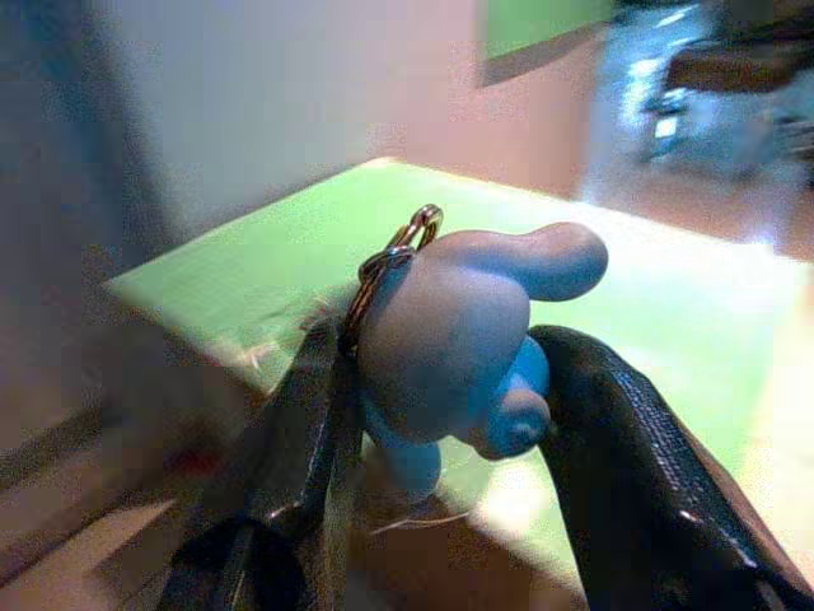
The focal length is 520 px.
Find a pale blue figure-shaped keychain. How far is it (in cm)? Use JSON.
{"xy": [436, 325], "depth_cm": 7.8}
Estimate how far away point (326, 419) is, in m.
0.068
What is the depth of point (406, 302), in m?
0.080
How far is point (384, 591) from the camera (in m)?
0.755
